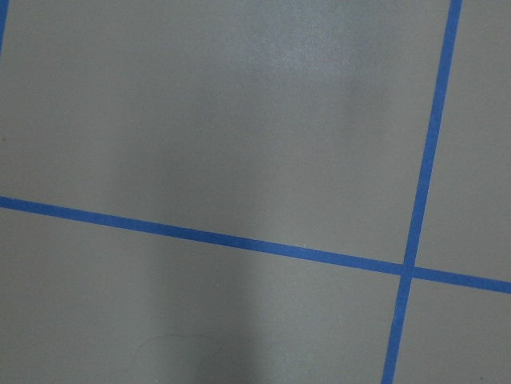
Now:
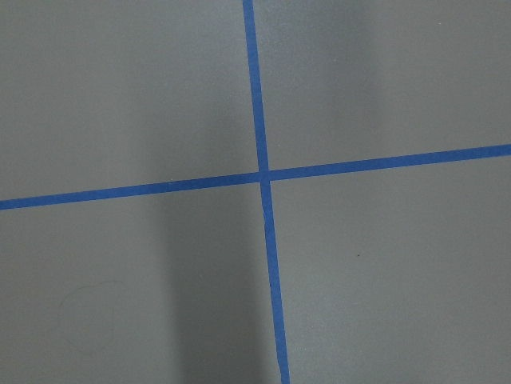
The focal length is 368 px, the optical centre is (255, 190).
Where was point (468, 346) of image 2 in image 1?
out of view
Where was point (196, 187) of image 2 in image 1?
[328, 261]
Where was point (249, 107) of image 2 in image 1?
[412, 192]
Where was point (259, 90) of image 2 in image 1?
[428, 176]
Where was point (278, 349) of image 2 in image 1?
out of view
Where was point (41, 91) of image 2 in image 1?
[176, 101]
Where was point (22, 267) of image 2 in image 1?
[101, 295]
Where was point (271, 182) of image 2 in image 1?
[413, 279]
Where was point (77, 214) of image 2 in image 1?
[182, 254]
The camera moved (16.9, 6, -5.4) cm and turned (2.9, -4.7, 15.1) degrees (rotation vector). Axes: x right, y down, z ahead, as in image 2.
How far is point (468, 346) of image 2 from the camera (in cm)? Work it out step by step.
Same point in image 1: out of view, so can't triangulate
Depth ~ 34.6 cm
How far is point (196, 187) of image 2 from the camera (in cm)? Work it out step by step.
Same point in image 1: (328, 261)
Lens distortion: small
Corrected for the turn = (328, 261) rotated by (-2.9, 4.7, -15.1) degrees = (380, 256)
Parallax in x = 380 - 196 = 184 px
Pixels from centre = 380 - 255 = 125 px
Depth = (focal length * move right - pixels from centre * move ahead) / parallax = (368 * 16.9 - 125 * (-5.4)) / 184 = (6219.2 - (-675)) / 184 = 6894.2 / 184 = 37.5 cm
